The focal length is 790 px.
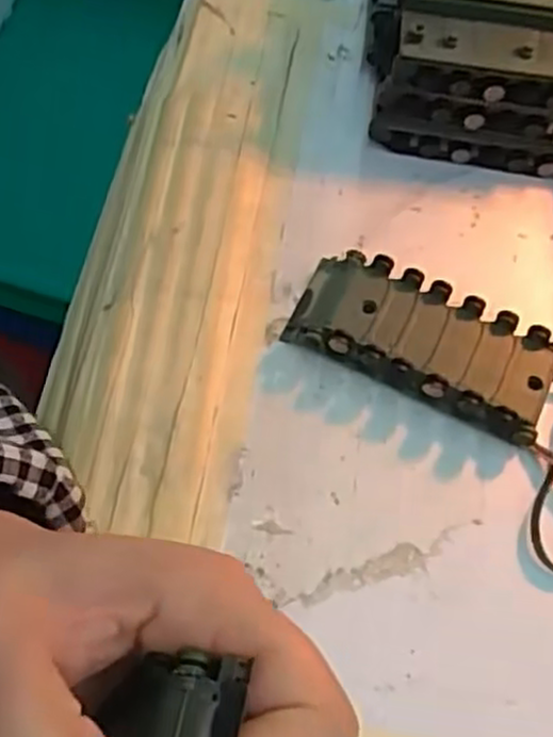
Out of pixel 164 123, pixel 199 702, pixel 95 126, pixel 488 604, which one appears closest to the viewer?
pixel 199 702

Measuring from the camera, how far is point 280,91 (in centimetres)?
35.9

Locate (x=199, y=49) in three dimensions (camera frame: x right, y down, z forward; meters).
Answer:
(-0.037, -0.147, 0.368)

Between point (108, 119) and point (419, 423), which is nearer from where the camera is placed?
point (419, 423)

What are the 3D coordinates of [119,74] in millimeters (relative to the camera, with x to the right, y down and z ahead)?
(-131, -240, 640)

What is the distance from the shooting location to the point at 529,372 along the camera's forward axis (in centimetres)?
30.7

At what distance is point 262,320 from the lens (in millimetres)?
315

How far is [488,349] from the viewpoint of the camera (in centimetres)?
30.8

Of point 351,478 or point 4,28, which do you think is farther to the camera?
point 4,28

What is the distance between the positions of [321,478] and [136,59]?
47.3cm

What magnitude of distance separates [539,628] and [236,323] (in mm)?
152

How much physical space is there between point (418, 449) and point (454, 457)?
13mm

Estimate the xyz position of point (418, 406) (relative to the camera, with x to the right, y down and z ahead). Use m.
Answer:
(0.052, 0.015, 0.309)

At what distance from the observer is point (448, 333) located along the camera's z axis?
0.308 m

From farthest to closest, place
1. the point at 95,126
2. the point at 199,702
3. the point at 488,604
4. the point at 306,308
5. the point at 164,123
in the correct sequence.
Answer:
the point at 95,126
the point at 164,123
the point at 306,308
the point at 488,604
the point at 199,702

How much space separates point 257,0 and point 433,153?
0.115 m

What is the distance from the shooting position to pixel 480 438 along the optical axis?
30.5 cm

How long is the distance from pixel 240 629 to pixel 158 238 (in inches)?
7.42

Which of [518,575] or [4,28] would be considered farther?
[4,28]

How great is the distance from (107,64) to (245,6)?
0.972ft

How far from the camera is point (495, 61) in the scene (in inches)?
12.67

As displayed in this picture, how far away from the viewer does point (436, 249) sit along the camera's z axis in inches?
13.41

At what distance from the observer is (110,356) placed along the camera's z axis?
291 mm
